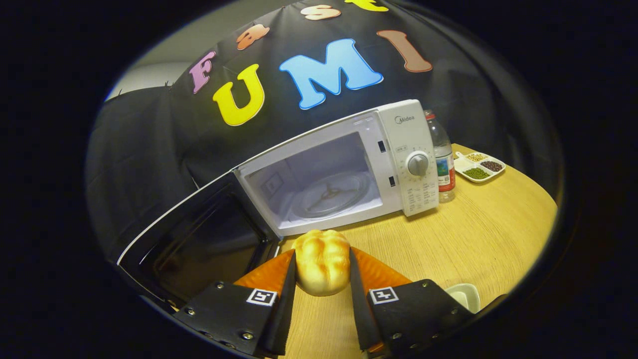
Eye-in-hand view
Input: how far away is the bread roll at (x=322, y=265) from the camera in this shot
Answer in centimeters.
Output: 11.4 cm
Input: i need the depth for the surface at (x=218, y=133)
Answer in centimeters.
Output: 66.2 cm
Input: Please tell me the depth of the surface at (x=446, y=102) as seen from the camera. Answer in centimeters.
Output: 41.8 cm
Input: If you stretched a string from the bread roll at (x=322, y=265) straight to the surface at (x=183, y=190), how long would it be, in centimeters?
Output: 102.1 cm
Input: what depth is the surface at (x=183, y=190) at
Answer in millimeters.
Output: 708 mm
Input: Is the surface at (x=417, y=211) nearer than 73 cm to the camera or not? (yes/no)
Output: yes
